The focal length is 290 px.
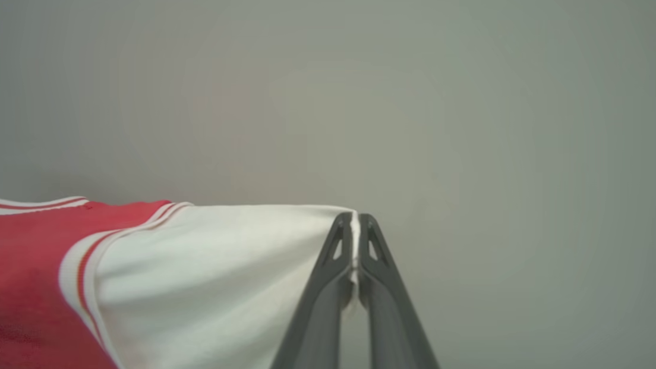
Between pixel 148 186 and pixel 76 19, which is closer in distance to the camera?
pixel 76 19

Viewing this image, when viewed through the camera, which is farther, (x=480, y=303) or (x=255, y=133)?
(x=480, y=303)

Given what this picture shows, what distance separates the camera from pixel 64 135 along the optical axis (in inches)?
10.18

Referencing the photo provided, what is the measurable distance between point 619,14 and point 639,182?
0.501 ft

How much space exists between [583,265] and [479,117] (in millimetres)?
165

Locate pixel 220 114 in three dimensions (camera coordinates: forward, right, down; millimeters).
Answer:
(226, -81, -53)

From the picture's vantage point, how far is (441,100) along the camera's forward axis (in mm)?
250

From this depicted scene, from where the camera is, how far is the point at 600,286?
0.25m

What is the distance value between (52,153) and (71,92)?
73 mm

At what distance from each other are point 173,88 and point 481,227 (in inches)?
10.42

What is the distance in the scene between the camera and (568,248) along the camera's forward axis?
0.793ft

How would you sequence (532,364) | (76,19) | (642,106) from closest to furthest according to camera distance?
(76,19)
(642,106)
(532,364)

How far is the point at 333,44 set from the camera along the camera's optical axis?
262 mm

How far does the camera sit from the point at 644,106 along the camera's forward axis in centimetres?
23.5

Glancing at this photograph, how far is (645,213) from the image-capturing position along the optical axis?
10.23 inches

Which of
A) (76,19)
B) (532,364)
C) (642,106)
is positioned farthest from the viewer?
(532,364)

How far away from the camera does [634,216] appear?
25.8cm

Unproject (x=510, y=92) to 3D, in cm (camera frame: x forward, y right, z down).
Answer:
(25.1, 16.3, -8.3)

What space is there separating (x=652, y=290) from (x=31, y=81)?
1.945 ft

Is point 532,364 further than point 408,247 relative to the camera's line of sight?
Yes

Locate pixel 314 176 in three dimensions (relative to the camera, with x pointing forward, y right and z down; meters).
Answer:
(0.231, -0.011, -0.006)

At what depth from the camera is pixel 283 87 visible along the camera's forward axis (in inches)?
9.65

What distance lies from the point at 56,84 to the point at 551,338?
0.50m
